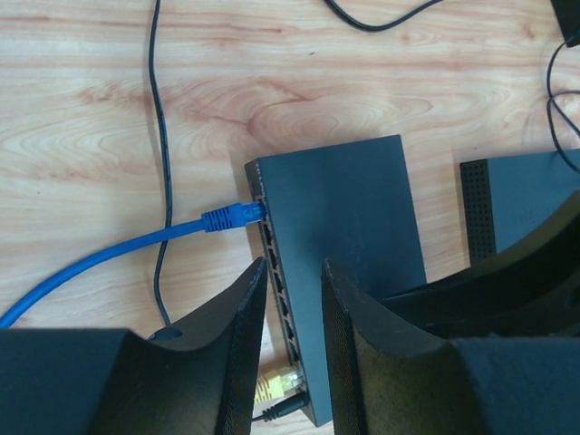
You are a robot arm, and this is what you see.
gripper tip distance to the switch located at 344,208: 74 mm
